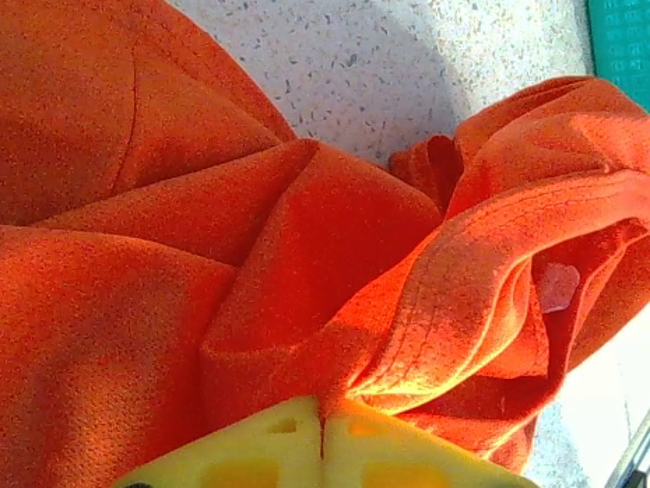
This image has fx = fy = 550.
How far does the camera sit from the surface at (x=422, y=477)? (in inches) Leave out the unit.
2.8

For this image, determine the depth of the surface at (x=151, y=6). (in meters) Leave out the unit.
0.168

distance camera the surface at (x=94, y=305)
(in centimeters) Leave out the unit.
14.0

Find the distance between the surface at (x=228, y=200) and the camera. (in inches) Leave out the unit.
6.7

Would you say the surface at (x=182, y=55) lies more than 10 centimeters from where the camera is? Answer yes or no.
Yes

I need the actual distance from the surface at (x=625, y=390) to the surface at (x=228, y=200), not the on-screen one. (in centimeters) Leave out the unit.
47.7

